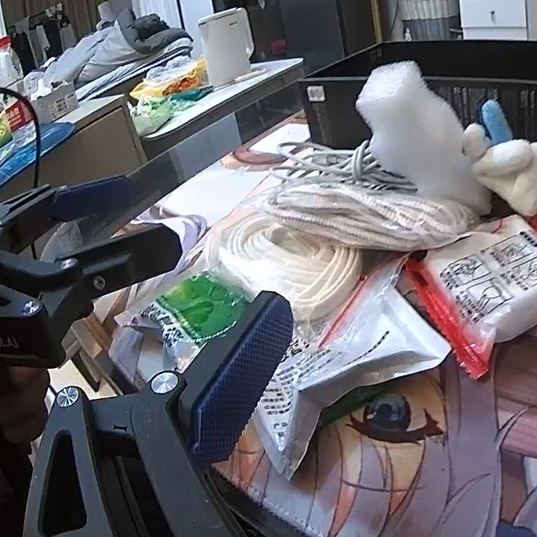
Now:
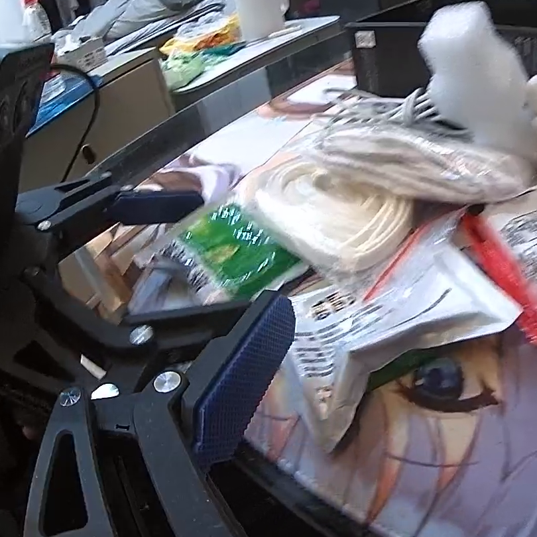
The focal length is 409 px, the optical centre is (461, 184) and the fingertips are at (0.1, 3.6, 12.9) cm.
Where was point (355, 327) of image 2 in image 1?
[309, 368]
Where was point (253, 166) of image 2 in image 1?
[218, 218]
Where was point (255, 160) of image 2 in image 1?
[220, 212]
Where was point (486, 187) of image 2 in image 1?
[423, 236]
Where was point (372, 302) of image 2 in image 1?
[325, 346]
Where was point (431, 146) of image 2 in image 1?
[373, 199]
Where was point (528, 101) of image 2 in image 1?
[465, 149]
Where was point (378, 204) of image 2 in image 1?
[330, 254]
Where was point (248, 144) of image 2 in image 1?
[213, 196]
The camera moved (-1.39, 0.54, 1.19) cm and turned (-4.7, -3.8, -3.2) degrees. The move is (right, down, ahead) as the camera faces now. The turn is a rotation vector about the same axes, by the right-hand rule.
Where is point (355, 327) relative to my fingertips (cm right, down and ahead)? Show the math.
Same point in image 1: (309, 368)
Lens distortion: too large to triangulate
Estimated depth ≈ 11.7 cm
Right of the camera ≈ -3.3 cm
Down from the camera ≈ 4.4 cm
Offset = (right, down, depth) − fingertips = (-3.3, 4.4, 11.7) − (0.1, 3.6, 12.9) = (-3.4, 0.8, -1.2) cm
If I closed now, would that point be between the fingertips? maybe
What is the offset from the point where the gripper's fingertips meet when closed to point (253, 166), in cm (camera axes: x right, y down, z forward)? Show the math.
Same point in image 1: (218, 218)
Lens distortion: too large to triangulate
Estimated depth ≈ 23.7 cm
Right of the camera ≈ -13.3 cm
Down from the camera ≈ -1.1 cm
Offset = (right, down, depth) − fingertips = (-13.3, -1.1, 23.7) − (0.1, 3.6, 12.9) = (-13.4, -4.7, 10.8) cm
If I closed now, would that point be between the fingertips? no
